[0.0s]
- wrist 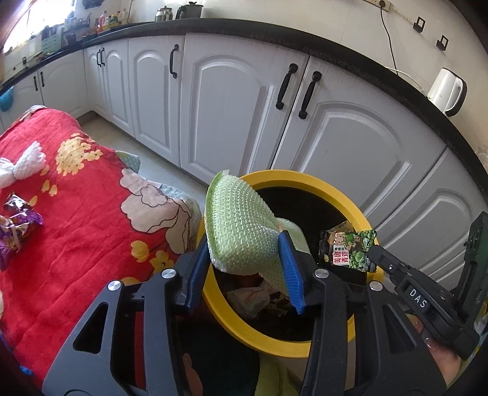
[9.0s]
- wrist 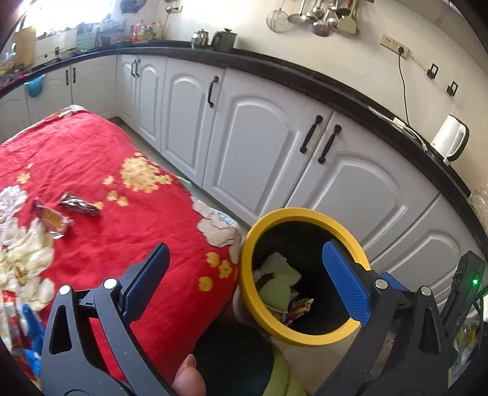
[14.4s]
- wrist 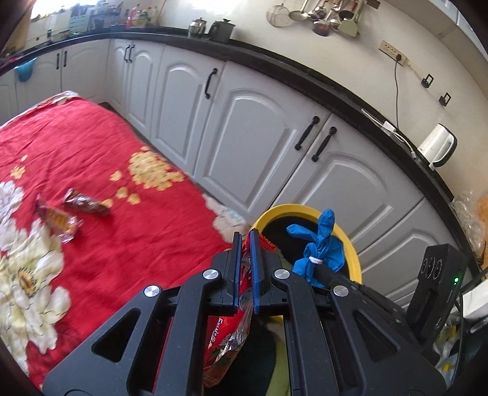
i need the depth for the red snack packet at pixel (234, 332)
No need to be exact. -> 8 centimetres.
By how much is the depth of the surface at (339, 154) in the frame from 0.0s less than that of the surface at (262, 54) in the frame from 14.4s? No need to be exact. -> 48 centimetres.
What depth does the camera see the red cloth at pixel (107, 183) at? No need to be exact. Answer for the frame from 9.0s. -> 23 centimetres.
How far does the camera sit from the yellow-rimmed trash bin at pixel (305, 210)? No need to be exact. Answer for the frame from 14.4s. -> 41 centimetres.
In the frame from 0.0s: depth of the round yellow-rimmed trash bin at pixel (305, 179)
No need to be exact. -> 30 centimetres.
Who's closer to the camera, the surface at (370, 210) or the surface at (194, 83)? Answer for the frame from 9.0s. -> The surface at (370, 210).
